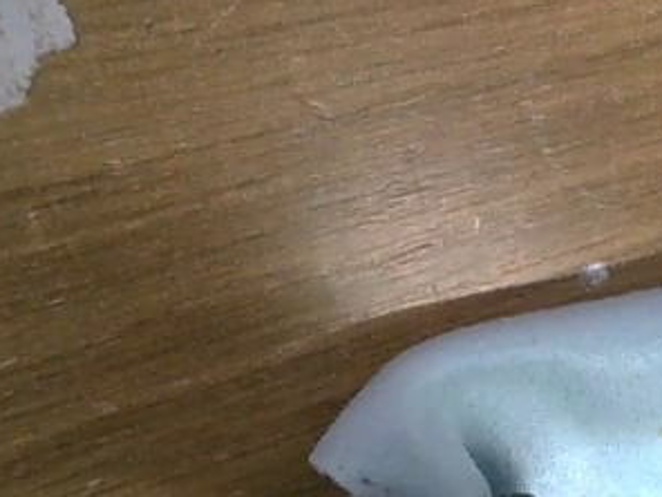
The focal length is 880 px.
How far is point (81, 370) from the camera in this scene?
7.8 cm

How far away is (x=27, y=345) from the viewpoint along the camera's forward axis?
0.250 ft

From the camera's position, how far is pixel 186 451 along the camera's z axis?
0.084 meters

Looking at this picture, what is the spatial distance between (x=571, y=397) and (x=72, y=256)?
51 mm

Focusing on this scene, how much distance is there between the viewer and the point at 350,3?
74 millimetres

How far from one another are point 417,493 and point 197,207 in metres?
0.036

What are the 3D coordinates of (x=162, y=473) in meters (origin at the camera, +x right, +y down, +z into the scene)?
(-0.015, 0.021, 0.084)

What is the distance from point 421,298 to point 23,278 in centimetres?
3.5

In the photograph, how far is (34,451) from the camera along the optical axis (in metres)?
0.080

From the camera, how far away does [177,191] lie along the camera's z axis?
0.247 feet

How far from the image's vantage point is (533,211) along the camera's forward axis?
8.5 centimetres

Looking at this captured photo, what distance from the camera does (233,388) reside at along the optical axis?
8.3cm

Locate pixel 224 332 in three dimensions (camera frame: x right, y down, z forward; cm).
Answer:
(-0.9, 0.7, 8.1)

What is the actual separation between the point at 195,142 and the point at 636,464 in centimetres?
6.1

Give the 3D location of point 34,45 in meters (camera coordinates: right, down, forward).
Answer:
(-0.022, -0.015, 0.069)

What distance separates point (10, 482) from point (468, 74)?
5.3 centimetres

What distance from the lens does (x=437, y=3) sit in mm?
76
